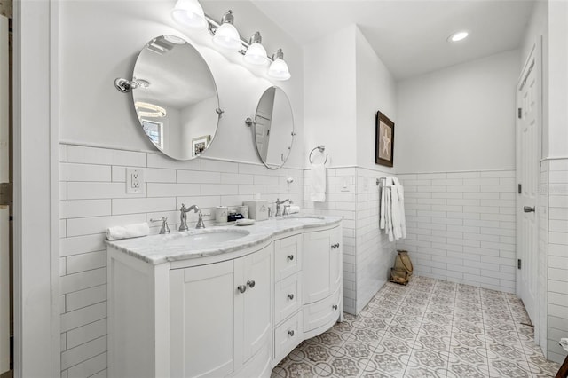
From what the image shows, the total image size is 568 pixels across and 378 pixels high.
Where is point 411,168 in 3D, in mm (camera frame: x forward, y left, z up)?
(3340, -1689, 277)

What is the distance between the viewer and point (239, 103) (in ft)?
6.25

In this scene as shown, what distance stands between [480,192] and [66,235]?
367 centimetres

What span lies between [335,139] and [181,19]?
1519 millimetres

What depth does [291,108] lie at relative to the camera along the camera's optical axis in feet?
7.96

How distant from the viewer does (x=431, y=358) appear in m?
1.66

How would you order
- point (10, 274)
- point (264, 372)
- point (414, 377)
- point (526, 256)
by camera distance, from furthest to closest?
point (526, 256), point (414, 377), point (264, 372), point (10, 274)

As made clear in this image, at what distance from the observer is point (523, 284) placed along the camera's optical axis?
8.04 feet

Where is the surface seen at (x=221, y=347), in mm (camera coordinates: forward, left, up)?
(1030, 256, -648)

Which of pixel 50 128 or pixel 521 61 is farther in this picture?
pixel 521 61

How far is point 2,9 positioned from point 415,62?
342 cm

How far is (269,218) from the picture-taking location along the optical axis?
2037 millimetres

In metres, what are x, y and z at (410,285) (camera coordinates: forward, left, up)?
(2.96, -1.49, -1.13)

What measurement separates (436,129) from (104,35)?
11.1ft

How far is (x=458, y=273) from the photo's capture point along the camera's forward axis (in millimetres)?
3020

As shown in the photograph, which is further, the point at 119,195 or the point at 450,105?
the point at 450,105

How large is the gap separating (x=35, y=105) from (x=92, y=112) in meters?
0.19

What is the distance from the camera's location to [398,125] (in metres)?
3.43

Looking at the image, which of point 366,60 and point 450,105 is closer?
point 366,60

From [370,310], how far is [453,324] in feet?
2.13

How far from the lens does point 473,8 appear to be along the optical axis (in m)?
2.09

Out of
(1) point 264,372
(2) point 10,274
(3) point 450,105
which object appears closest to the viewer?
(2) point 10,274

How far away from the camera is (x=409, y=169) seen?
335 cm
